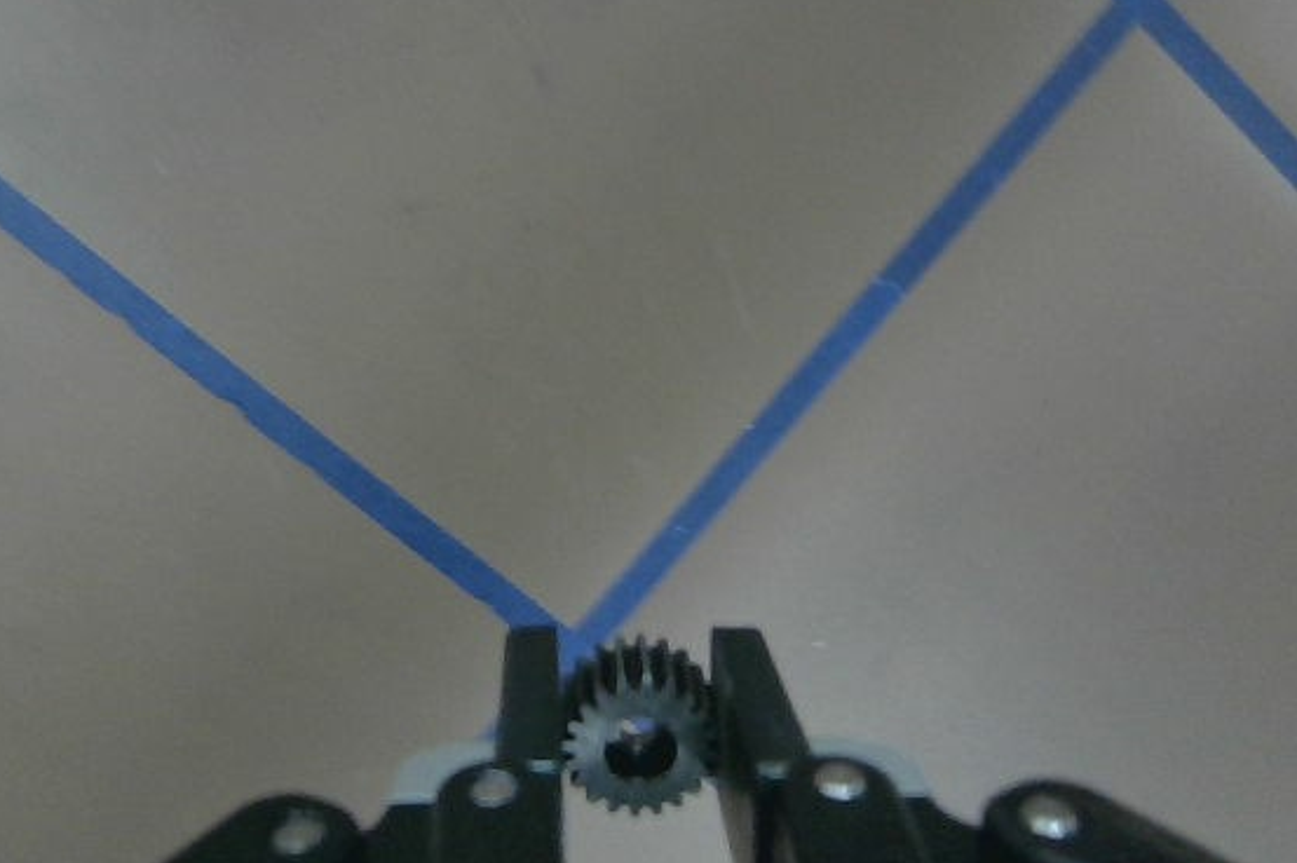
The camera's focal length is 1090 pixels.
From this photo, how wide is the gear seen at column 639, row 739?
17 millimeters.
